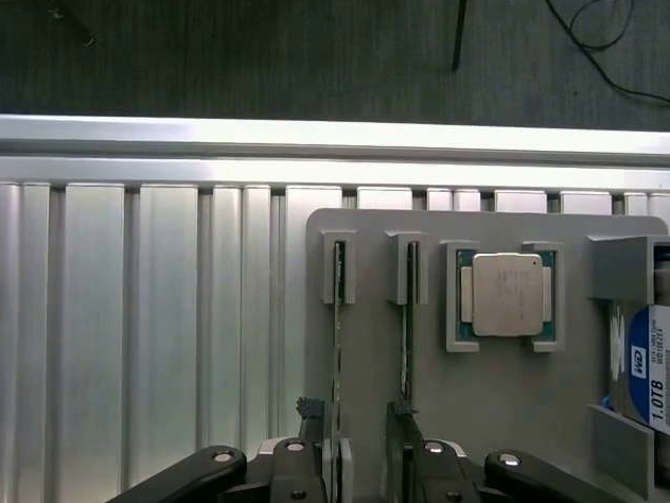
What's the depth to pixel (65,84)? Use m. Depth: 1.047 m.
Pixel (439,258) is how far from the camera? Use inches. Roughly 9.0 in.
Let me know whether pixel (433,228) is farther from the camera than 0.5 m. no
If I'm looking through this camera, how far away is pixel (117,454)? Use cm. 22.1 cm.
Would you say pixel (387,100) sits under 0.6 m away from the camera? no
